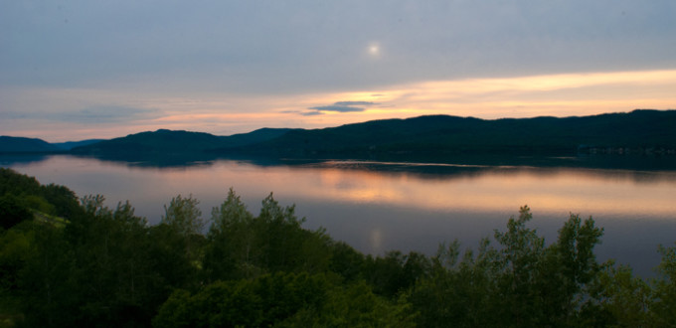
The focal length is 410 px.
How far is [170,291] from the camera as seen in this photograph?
25000 millimetres

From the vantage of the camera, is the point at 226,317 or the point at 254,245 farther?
the point at 254,245

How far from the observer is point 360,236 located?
6519 centimetres

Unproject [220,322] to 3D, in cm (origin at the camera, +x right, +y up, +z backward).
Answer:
(-548, -737, -1906)

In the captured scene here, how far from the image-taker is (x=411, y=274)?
134 ft

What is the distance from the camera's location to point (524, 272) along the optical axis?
28266 millimetres

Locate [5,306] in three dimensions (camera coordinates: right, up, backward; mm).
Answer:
(-20092, -8619, -24766)

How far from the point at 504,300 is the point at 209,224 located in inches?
2307

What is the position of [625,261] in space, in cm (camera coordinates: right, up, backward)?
(3401, -1157, -4844)

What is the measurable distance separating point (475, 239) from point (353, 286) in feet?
139

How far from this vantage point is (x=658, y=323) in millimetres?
22297

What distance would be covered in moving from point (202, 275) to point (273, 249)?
31.7ft

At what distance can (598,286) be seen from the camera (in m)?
25.6

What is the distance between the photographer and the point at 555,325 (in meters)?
24.4

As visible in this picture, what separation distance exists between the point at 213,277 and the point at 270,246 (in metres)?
9.00

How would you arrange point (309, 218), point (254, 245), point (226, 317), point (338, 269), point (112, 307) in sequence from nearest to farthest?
point (226, 317), point (112, 307), point (254, 245), point (338, 269), point (309, 218)

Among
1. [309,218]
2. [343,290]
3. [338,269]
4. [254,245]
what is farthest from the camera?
[309,218]

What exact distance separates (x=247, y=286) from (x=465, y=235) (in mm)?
49619

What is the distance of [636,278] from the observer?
80.7ft

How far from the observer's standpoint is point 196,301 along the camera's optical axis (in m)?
19.7

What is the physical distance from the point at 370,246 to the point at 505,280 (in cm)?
3245

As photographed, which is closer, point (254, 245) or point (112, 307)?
point (112, 307)

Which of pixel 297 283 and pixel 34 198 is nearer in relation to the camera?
pixel 297 283
